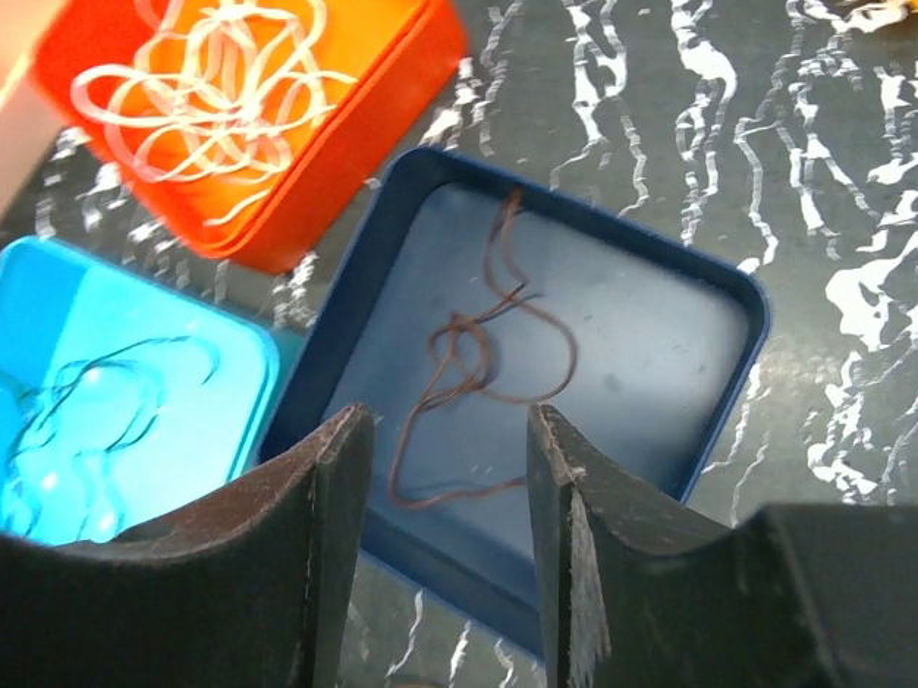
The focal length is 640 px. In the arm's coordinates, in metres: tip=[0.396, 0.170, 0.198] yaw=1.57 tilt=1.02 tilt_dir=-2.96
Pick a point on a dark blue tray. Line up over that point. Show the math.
Dark blue tray: pixel (662, 310)
Going straight down, the gripper lands at: (556, 419)
Offset right in the image ≈ 0.054 m
Offset up in the image ≈ 0.053 m
Image right, in the arm's axes = (cos(yaw), sin(yaw)) = (cos(1.57), sin(1.57)) = (0.001, 1.000)
Image up, in the arm's axes = (-sin(yaw), cos(yaw)) = (-1.000, 0.001)
Move = offset right × image right + offset up × image up = 0.054 × (0.001, 1.000) + 0.053 × (-1.000, 0.001) = (-0.053, 0.054) m
Goal = tip + move = (0.396, 0.170) + (-0.053, 0.054) = (0.343, 0.224) m
Distance to move = √((-0.053)² + 0.054²) = 0.076 m
Lined up to begin with (within 0.02 m)? 0.076 ≥ 0.02, so no
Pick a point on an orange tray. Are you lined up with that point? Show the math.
Orange tray: pixel (398, 53)
Going straight down, the gripper lands at: (556, 419)
Offset right in the image ≈ -0.065 m
Offset up in the image ≈ 0.176 m
Image right, in the arm's axes = (cos(yaw), sin(yaw)) = (cos(1.57), sin(1.57)) = (0.001, 1.000)
Image up, in the arm's axes = (-sin(yaw), cos(yaw)) = (-1.000, 0.001)
Move = offset right × image right + offset up × image up = -0.065 × (0.001, 1.000) + 0.176 × (-1.000, 0.001) = (-0.176, -0.065) m
Goal = tip + move = (0.396, 0.170) + (-0.176, -0.065) = (0.220, 0.105) m
Distance to move = √((-0.176)² + (-0.065)²) = 0.188 m
Lined up (within 0.02 m)? 0.188 ≥ 0.02, so no
